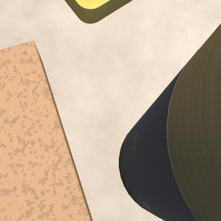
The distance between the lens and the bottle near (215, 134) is 4.6 cm.
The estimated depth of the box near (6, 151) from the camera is 14.5 cm.
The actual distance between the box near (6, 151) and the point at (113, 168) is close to 7.0 cm.
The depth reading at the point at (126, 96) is 19.3 cm.
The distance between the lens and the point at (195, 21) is 21.3 cm.
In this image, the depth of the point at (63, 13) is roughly 20.6 cm.
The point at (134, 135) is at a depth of 12.5 cm.
